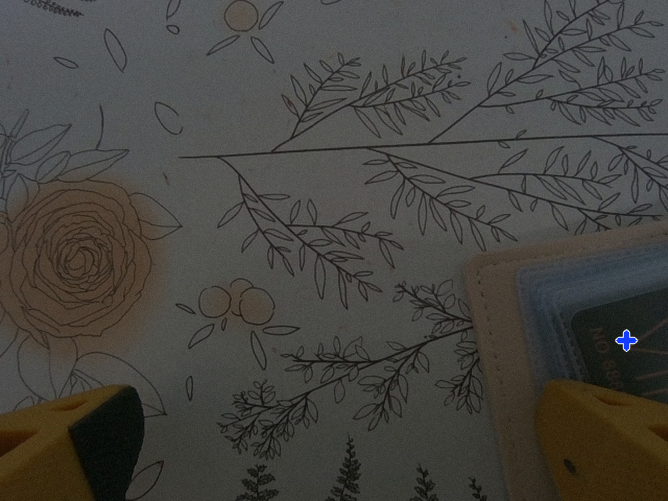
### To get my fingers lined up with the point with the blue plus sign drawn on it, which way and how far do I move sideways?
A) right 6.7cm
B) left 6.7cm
A) right 6.7cm

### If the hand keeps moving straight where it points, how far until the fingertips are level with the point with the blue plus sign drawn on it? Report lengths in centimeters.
0.7cm.

